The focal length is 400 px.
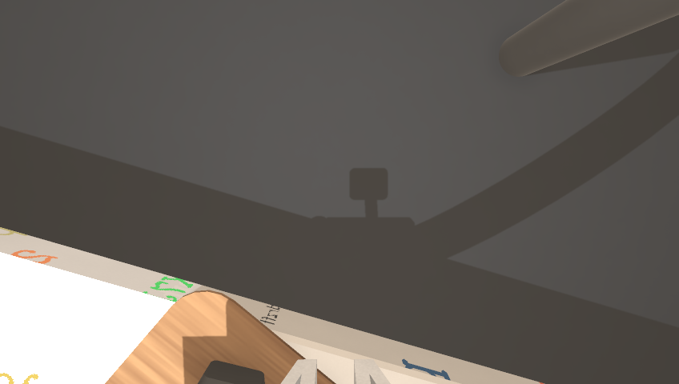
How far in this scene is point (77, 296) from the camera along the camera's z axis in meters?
0.17

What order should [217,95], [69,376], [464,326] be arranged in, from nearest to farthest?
[69,376]
[217,95]
[464,326]

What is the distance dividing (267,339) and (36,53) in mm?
1000

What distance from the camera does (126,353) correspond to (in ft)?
0.55

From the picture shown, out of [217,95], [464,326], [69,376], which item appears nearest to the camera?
[69,376]

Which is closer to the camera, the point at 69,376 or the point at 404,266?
the point at 69,376

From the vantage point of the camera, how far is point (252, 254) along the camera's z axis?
91.2cm

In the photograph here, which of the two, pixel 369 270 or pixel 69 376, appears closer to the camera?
pixel 69 376

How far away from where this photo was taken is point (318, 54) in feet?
2.85

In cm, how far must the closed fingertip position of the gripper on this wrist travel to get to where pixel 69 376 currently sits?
13.0

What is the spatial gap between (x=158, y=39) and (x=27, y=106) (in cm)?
32.2

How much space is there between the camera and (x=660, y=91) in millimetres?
881

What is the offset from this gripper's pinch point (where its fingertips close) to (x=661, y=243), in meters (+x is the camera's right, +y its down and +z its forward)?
(0.736, 0.067, 0.807)

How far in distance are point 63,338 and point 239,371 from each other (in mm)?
75

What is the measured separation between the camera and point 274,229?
0.91m

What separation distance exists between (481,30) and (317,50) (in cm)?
35.6

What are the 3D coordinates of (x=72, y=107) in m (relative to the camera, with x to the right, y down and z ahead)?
(-0.582, -0.184, 0.875)

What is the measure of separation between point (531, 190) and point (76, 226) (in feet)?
3.36

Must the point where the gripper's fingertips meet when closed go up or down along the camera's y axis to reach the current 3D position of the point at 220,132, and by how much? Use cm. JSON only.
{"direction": "up", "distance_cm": 18.2}

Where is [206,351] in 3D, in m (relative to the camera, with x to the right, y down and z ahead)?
(-0.055, 0.066, 0.166)

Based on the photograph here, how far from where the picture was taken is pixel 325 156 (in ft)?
2.92

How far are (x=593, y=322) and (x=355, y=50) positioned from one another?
82.7 centimetres

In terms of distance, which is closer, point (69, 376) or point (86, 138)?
point (69, 376)

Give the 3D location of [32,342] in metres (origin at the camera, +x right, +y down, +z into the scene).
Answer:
(-0.128, 0.063, 0.167)

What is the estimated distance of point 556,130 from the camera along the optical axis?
888 mm

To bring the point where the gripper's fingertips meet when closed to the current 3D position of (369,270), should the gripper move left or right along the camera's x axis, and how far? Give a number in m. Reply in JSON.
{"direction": "right", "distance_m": 0.070}

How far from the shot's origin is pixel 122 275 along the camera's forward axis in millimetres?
177
